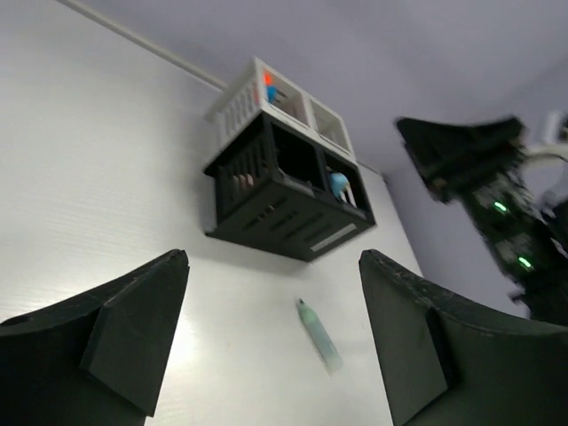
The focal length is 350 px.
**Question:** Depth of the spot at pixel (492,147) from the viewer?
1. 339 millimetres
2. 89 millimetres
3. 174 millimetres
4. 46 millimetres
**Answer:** 1

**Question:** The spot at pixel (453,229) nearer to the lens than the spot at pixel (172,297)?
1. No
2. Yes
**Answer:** 1

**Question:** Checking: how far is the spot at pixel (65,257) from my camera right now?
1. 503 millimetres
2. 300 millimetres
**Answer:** 2

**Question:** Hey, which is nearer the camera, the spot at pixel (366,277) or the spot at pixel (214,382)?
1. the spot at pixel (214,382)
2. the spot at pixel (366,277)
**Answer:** 2

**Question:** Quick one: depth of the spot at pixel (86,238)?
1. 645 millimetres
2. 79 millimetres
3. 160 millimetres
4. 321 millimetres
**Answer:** 4

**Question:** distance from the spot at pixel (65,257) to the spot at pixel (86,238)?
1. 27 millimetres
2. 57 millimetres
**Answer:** 1

